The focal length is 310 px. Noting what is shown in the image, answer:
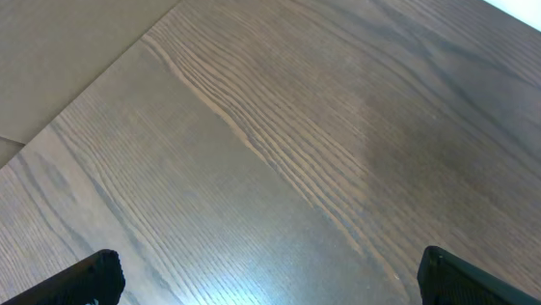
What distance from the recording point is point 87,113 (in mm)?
470

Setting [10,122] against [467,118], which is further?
[10,122]

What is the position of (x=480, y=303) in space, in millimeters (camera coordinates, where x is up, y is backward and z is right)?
(-34, -70, 47)

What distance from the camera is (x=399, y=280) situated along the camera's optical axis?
342mm

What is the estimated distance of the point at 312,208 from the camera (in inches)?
14.89

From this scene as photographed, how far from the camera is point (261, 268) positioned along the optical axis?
36.8 centimetres

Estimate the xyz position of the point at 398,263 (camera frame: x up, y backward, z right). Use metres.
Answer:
(-0.122, -0.347, 0.142)

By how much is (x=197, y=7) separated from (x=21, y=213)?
1.329 ft

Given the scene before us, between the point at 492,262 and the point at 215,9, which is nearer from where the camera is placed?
the point at 492,262

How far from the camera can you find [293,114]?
41.6cm

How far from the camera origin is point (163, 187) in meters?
0.417

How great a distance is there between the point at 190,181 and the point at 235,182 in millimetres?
62

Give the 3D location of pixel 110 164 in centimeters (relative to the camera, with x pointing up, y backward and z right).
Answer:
(-1.7, -43.9, -22.8)

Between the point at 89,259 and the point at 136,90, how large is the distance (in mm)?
432

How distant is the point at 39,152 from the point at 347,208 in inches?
18.01

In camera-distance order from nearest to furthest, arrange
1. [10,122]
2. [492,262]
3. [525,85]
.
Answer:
[492,262] < [525,85] < [10,122]

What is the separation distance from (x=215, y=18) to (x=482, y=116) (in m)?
0.390

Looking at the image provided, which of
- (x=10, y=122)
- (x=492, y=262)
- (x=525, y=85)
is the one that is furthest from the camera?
(x=10, y=122)

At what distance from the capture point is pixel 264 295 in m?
0.359

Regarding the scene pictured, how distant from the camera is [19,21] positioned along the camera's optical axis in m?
0.363

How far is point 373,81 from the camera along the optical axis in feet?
1.350

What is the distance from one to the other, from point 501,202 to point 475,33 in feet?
0.711
